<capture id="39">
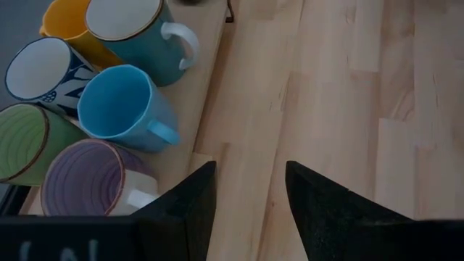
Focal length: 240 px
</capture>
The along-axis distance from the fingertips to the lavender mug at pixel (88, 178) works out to 13cm.
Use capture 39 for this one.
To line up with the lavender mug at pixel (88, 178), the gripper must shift left.
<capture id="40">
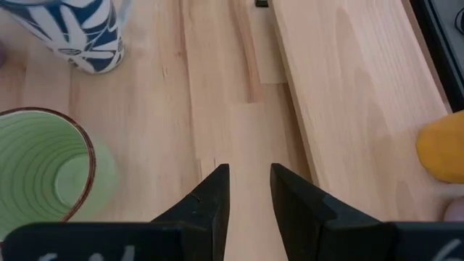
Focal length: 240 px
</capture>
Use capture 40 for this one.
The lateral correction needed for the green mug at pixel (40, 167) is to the left.
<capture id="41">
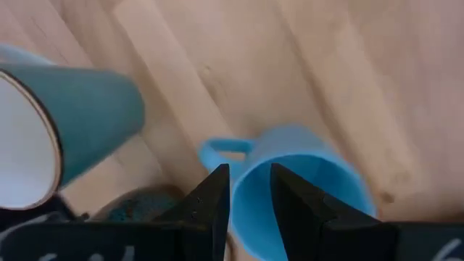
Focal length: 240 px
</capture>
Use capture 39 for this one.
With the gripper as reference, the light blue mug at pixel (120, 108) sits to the left.
